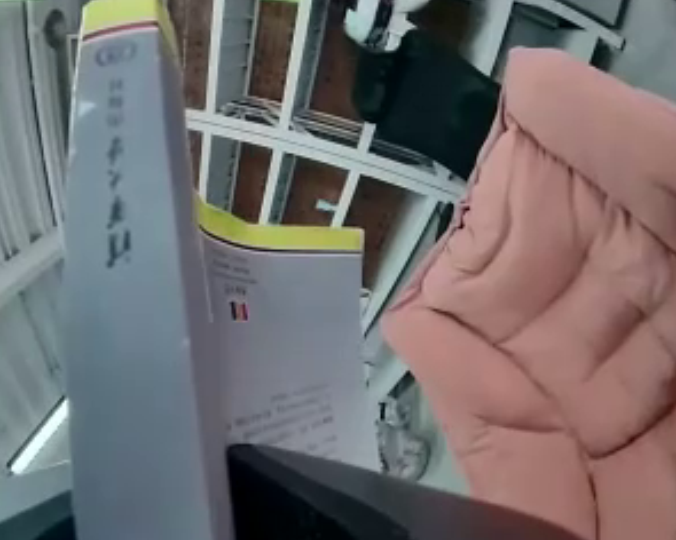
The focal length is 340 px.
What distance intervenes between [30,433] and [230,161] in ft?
10.001

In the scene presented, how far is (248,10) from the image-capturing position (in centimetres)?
175.8

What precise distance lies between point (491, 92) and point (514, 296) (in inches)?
33.76

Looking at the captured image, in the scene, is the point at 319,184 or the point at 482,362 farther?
the point at 319,184

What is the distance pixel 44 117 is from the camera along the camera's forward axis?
1.459 metres

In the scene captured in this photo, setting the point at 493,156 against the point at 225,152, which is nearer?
the point at 493,156

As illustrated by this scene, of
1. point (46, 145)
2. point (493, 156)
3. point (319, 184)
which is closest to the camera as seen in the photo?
point (493, 156)

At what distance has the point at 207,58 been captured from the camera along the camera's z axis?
82.42 inches

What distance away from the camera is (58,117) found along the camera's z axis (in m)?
1.573

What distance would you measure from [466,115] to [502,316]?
2.930 ft

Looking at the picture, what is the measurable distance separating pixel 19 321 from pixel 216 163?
72.97 inches

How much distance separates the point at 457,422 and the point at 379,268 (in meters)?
2.056

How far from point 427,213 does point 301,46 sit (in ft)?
3.462

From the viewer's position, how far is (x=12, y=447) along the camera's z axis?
188.8 centimetres

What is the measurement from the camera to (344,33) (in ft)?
6.349

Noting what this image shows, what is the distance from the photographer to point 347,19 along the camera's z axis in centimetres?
150.1

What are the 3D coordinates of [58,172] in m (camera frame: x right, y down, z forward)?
(-1.773, -0.691, 1.732)

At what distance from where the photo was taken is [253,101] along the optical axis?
7.108 feet

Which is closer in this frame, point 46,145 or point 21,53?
point 21,53

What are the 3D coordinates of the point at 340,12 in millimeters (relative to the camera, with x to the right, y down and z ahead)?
(119, -1496, 1864)

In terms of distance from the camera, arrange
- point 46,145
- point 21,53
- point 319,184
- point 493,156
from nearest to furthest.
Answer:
point 493,156 < point 21,53 < point 46,145 < point 319,184

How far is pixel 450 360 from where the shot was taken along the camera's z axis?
0.712 meters

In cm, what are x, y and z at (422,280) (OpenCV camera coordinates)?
(18.4, 2.2, 79.9)
